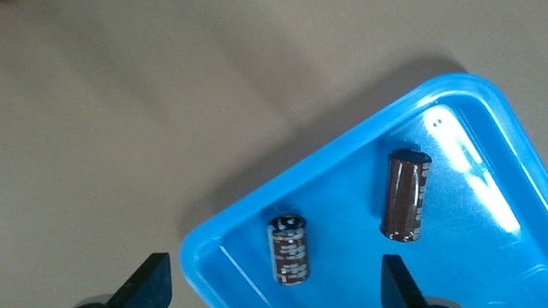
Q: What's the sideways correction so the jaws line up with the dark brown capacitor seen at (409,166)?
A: Close to 8.4 centimeters right.
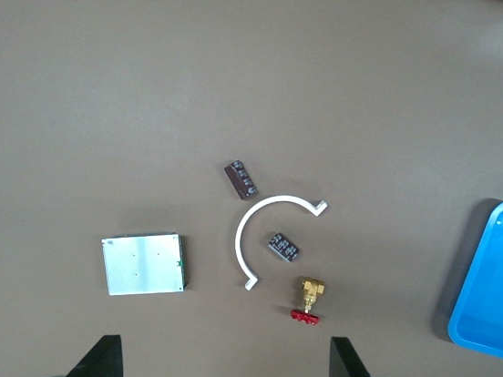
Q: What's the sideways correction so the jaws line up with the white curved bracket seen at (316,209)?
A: Close to 12.4 centimeters right.
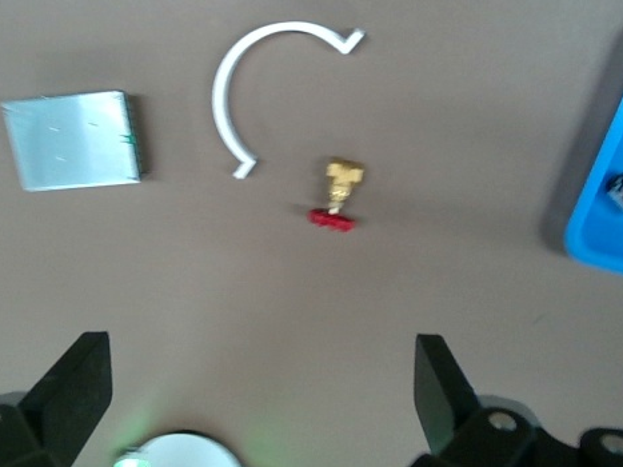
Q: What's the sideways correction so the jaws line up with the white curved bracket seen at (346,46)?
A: Close to 6.0 centimeters right.
